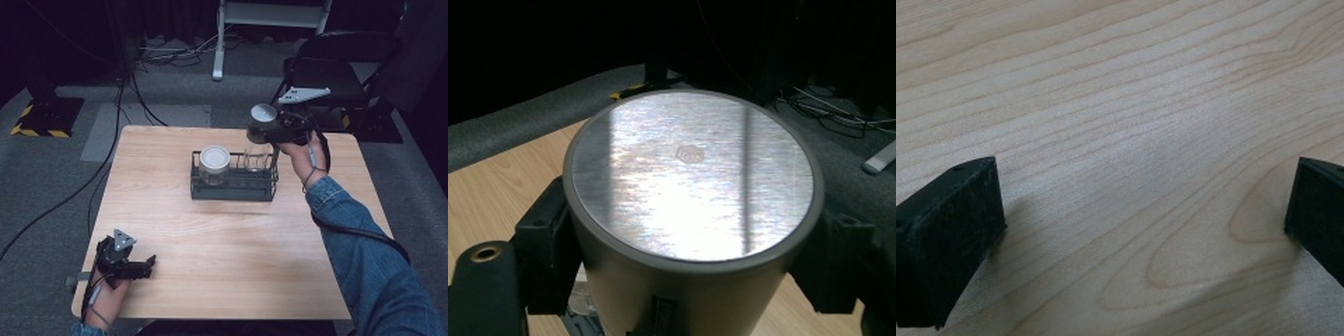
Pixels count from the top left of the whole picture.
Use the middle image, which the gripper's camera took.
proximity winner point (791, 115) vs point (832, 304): point (832, 304)
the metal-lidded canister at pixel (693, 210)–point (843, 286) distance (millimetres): 41
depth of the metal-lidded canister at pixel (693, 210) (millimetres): 63
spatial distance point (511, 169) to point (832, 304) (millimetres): 481
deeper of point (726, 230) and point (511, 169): point (511, 169)
